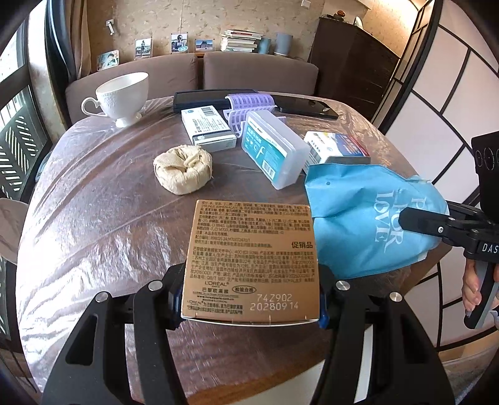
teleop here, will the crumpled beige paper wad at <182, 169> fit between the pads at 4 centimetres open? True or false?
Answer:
False.
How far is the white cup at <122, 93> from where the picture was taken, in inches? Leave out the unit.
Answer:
7.3
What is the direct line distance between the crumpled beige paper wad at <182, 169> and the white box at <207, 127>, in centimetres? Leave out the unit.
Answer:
8.0
